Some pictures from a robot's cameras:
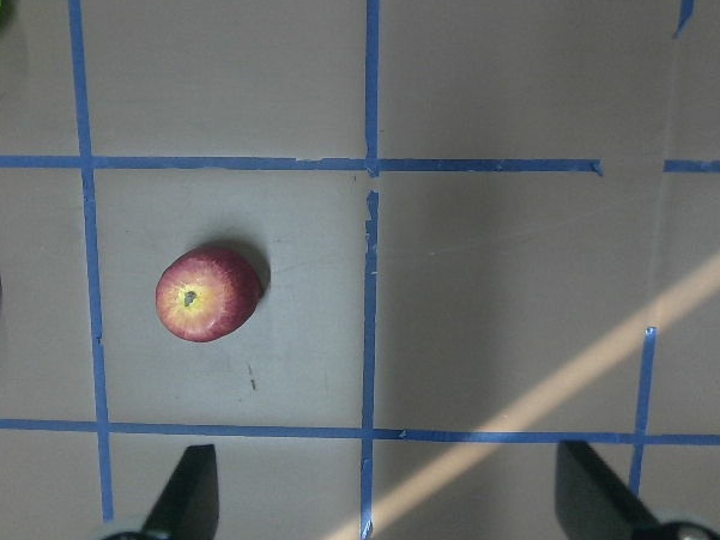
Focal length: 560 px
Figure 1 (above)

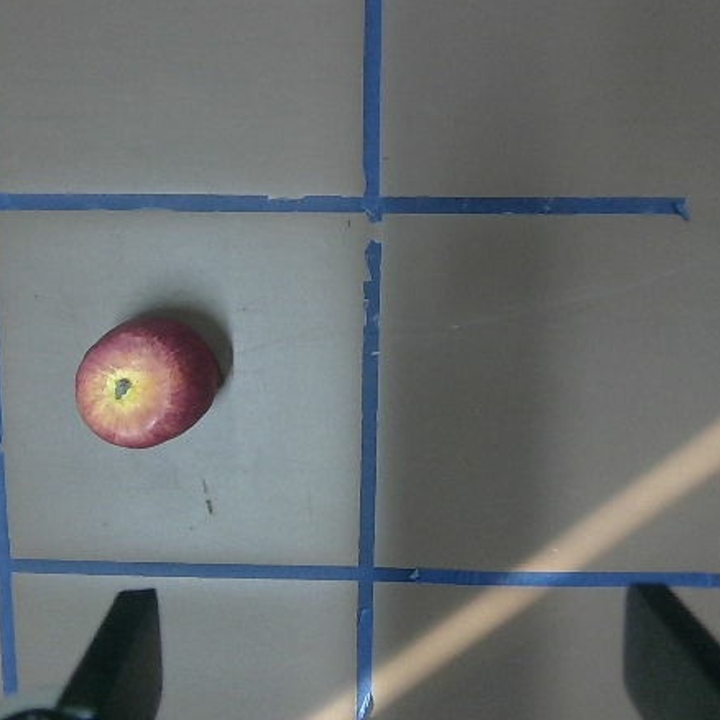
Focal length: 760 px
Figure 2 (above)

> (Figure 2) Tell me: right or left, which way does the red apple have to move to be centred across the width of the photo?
Right.
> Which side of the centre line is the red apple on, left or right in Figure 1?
Left.
